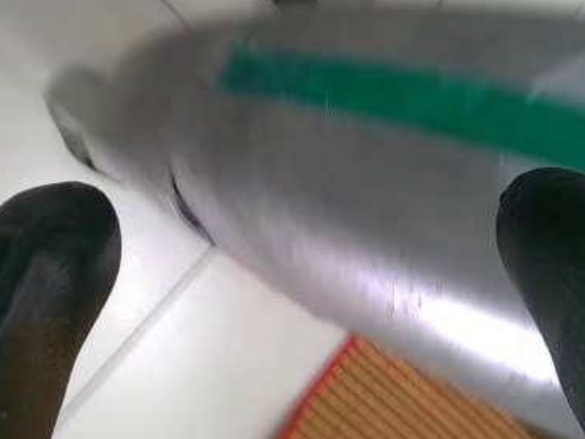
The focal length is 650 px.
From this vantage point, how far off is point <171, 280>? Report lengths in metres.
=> 0.694 m
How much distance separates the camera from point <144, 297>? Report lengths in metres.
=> 0.688 m
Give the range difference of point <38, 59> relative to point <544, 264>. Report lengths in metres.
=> 0.512 m
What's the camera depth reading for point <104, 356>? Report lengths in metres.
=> 0.682 m
